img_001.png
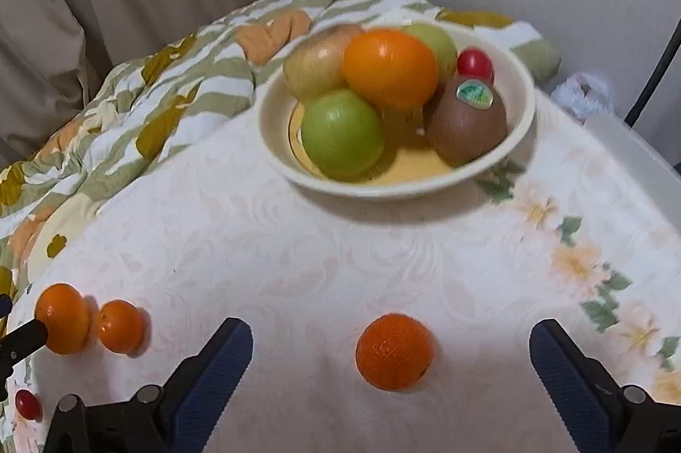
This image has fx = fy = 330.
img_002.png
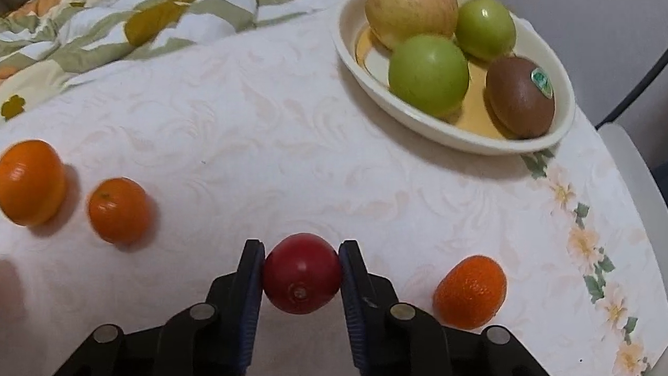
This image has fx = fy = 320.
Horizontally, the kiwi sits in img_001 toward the right.
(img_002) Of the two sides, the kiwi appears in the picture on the right.
